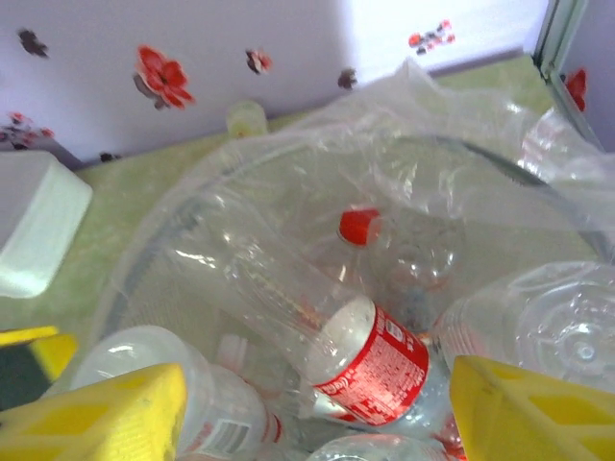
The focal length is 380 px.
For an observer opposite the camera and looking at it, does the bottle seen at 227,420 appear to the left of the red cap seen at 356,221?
No
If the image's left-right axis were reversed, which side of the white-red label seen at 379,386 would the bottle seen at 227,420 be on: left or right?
Right
